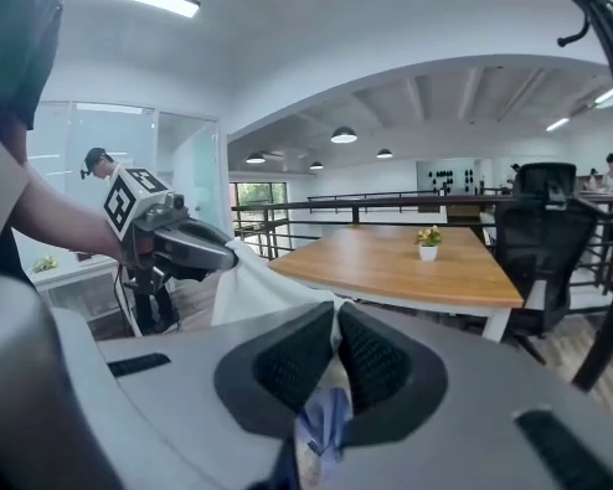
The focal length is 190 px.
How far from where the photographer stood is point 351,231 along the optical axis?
1.381 m

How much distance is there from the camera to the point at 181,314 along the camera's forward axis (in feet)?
5.912

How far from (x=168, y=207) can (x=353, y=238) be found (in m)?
1.064

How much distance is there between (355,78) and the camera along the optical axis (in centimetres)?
124.0

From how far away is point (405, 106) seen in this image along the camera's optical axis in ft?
12.474

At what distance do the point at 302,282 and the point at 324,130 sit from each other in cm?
592.8

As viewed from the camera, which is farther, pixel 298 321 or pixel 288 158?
pixel 288 158

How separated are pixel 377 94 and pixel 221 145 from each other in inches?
152.70

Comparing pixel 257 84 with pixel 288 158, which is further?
pixel 288 158

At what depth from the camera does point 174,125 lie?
206.6 cm

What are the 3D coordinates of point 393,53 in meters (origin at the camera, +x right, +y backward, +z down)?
(0.693, -0.966, -1.606)

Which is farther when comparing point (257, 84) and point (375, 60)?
point (257, 84)

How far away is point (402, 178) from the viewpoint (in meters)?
5.719

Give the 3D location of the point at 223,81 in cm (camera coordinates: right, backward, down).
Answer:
(-141.6, -219.2, -247.3)

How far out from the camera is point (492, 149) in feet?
11.430

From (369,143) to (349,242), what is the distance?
5.948 m

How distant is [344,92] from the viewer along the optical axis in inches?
57.28

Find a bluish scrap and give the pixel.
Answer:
[324,421]
